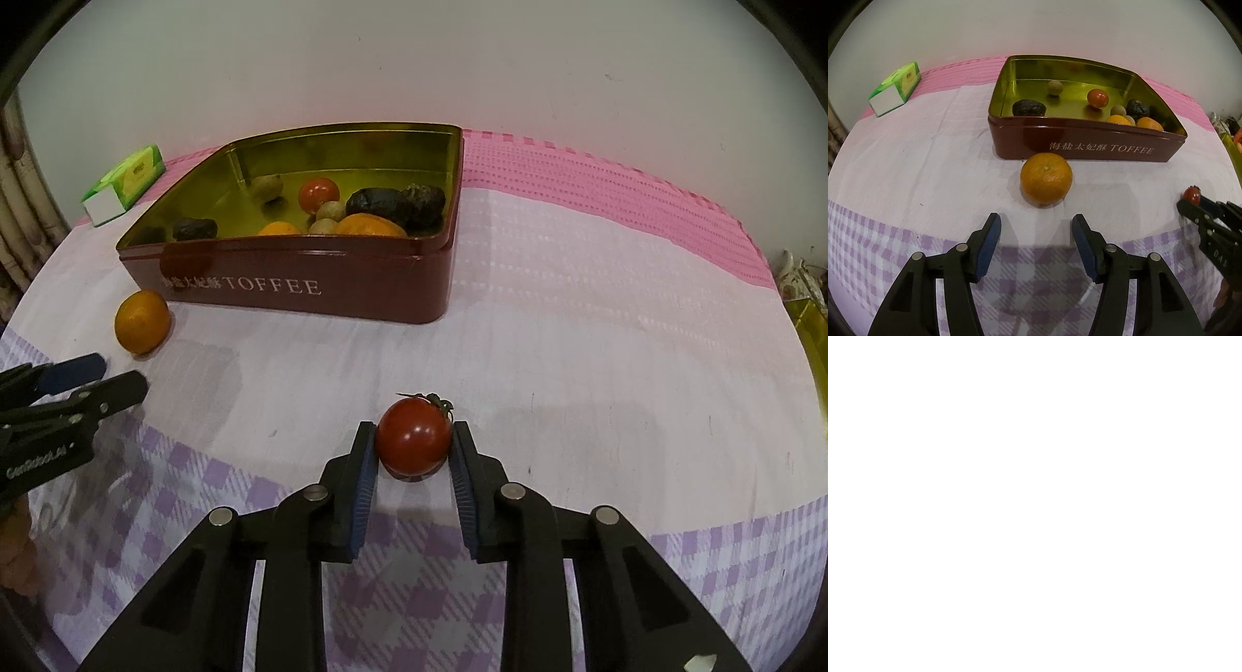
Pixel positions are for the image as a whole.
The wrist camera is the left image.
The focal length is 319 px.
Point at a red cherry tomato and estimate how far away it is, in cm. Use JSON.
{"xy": [413, 437], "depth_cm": 10.1}
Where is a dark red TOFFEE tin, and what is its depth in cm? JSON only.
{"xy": [361, 300], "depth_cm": 14.7}
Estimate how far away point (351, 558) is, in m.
0.062
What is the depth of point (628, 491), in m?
0.107
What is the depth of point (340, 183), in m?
0.244
